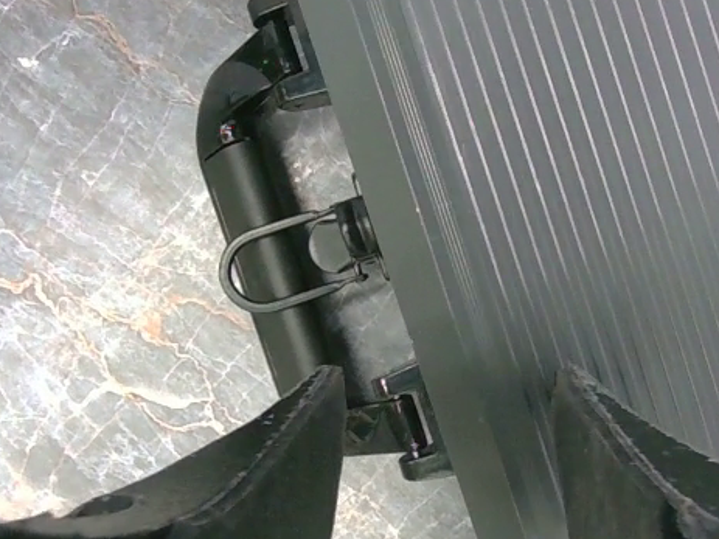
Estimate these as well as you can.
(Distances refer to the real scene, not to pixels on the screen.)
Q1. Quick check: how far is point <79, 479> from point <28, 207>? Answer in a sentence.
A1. Point <28, 207> lies at a distance from point <79, 479> of about 10 cm.

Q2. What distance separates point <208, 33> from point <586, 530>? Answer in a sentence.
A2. The actual distance between point <208, 33> and point <586, 530> is close to 22 cm.

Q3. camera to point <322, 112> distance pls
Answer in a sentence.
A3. The distance from the camera to point <322, 112> is 25 cm.

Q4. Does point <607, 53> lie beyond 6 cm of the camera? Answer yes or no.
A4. yes

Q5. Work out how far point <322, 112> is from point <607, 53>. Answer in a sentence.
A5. The actual distance between point <322, 112> and point <607, 53> is close to 13 cm.

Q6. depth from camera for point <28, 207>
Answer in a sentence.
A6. Point <28, 207> appears at a camera distance of 27 cm.

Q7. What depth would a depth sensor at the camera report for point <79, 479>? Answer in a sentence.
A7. The depth of point <79, 479> is 27 cm.

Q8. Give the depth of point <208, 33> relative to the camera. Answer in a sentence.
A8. Relative to the camera, point <208, 33> sits at a depth of 26 cm.

